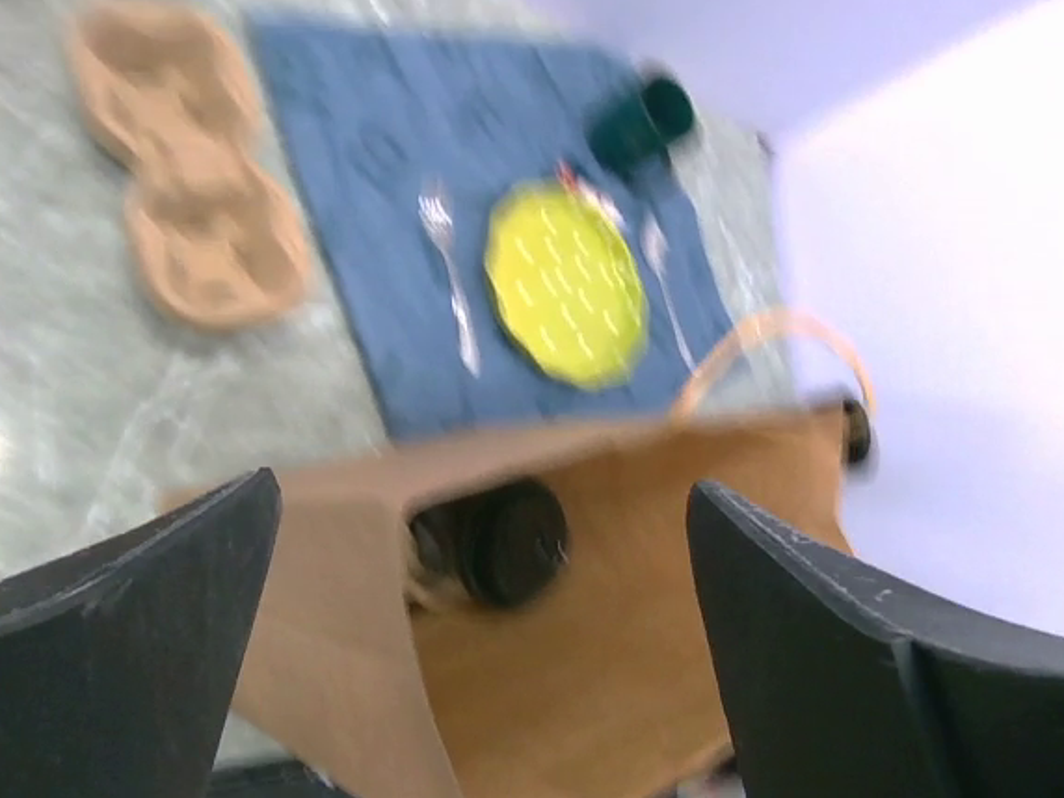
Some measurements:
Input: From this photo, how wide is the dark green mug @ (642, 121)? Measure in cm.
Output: about 8 centimetres
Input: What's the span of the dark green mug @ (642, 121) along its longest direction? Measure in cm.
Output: about 12 centimetres
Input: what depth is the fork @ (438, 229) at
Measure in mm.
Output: about 635 millimetres
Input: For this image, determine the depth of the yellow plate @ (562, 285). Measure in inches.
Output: about 28 inches
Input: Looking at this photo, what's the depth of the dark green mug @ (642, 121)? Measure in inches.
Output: about 29 inches
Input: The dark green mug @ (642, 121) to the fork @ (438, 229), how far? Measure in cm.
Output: about 26 centimetres
